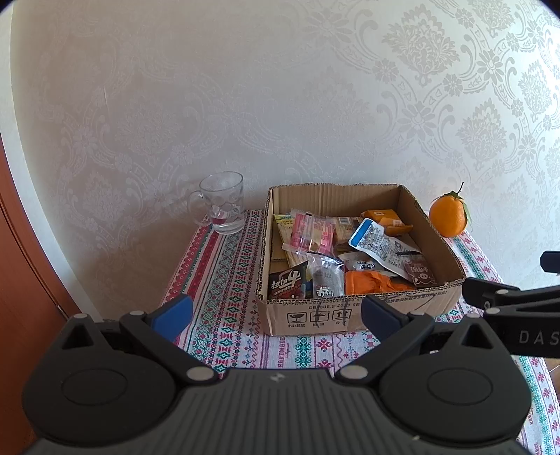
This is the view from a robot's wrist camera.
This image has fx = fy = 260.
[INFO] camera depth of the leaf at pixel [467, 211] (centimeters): 40
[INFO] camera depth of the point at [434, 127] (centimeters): 41
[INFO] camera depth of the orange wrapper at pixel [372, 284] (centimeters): 31
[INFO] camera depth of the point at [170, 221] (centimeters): 56
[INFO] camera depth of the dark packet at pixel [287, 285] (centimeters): 31
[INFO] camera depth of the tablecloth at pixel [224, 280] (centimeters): 38
